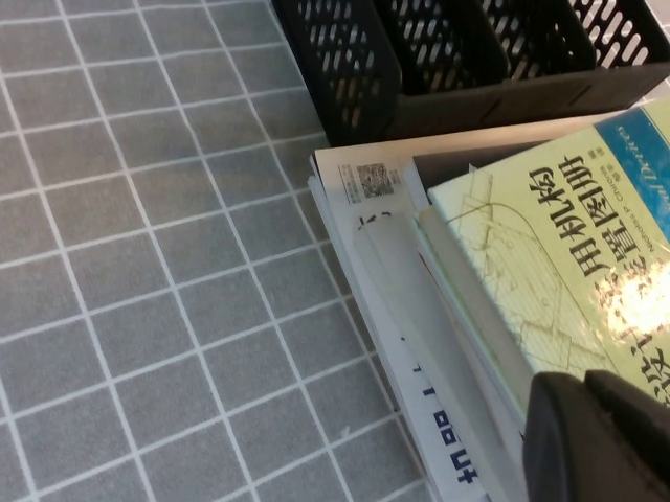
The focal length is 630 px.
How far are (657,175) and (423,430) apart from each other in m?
0.183

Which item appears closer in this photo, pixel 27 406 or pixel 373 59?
pixel 27 406

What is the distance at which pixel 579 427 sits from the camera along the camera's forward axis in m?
0.089

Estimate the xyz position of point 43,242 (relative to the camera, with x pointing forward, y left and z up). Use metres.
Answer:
(0.361, 0.163, 0.010)

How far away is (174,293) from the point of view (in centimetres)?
37.2

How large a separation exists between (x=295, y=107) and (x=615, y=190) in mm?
235

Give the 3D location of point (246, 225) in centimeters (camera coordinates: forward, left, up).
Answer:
(40.7, 5.5, 2.2)

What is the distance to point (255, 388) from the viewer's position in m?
0.365

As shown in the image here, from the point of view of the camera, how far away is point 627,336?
0.282m

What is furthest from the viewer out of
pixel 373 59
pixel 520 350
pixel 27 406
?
pixel 373 59

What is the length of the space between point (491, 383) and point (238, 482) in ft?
0.480

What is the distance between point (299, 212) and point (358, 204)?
0.177 ft

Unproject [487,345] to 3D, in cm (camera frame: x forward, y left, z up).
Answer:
(27.5, -6.8, -3.7)

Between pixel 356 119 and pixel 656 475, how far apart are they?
364 mm

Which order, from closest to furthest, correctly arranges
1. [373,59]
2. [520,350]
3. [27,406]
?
[520,350]
[27,406]
[373,59]

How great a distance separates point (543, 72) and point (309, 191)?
0.214m

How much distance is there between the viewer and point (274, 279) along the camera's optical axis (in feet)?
1.304

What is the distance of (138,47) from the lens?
44.2 centimetres

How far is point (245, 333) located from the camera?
37.6 cm

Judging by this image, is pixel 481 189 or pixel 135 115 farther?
pixel 135 115

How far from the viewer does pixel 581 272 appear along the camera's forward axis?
28.6cm

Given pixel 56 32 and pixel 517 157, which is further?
pixel 56 32

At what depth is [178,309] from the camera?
369 mm
